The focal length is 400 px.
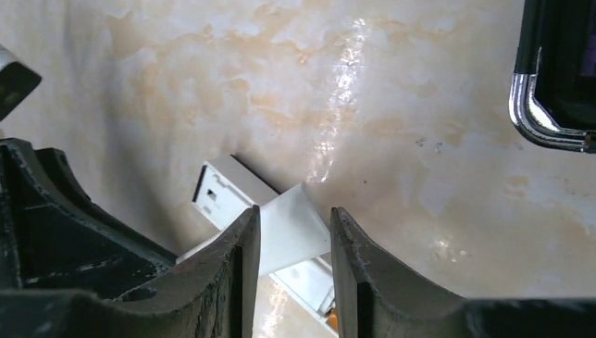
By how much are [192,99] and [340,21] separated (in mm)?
104

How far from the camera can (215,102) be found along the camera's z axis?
221 mm

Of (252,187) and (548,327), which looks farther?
(252,187)

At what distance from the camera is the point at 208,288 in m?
0.08

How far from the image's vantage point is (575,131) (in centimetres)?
9.8

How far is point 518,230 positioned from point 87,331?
14.7 centimetres

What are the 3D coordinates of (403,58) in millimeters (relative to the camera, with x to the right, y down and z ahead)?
(42, -44, 156)

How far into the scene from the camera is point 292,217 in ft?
0.56

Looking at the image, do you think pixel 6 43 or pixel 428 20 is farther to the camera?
pixel 6 43

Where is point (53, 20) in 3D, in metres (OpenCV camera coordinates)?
(-0.187, -0.113, 0.304)

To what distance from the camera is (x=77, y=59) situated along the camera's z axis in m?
0.29

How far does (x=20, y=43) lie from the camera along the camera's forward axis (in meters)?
0.34

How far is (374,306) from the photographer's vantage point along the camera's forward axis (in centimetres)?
6.9

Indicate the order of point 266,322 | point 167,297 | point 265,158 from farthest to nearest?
point 266,322, point 265,158, point 167,297

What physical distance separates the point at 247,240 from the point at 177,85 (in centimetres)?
14.9

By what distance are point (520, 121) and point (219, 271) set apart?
0.282 ft

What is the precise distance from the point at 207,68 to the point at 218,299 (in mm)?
166

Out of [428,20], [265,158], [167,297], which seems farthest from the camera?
[265,158]

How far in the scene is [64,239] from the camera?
223 millimetres

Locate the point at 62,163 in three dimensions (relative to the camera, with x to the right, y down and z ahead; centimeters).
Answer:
(-15.5, -0.4, 26.5)

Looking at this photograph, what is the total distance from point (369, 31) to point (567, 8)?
0.08 meters

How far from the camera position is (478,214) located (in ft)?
0.50

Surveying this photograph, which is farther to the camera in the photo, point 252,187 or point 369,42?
point 252,187
